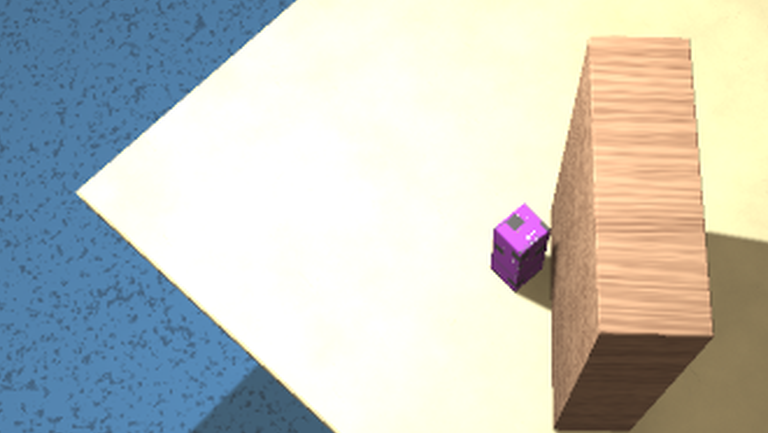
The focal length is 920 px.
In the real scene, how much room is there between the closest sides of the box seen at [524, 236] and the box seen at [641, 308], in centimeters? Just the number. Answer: 0.6
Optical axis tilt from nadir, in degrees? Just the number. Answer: 25
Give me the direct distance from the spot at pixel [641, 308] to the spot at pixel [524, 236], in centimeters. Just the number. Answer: 19.0
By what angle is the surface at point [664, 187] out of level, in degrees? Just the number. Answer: 0
